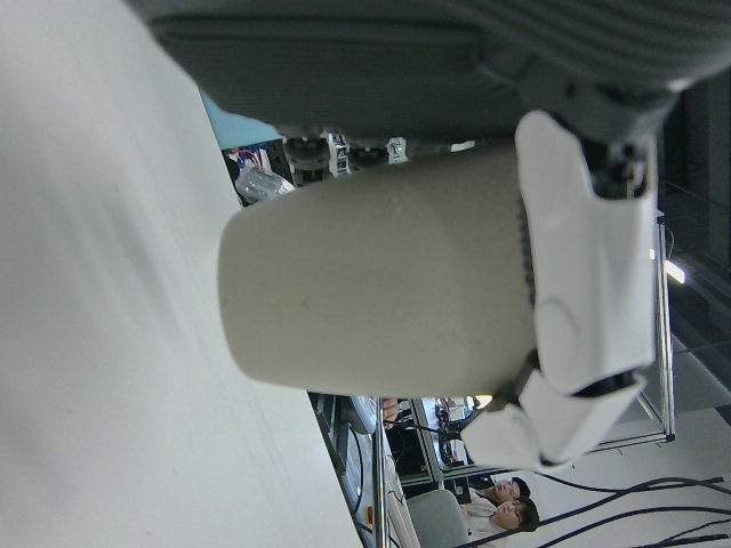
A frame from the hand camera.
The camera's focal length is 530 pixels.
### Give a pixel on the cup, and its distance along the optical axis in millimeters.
x=377, y=285, 109 millimeters

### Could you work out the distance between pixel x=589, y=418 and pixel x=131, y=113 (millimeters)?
Roughly 323 millimeters

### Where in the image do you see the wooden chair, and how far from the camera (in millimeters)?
Wooden chair not found

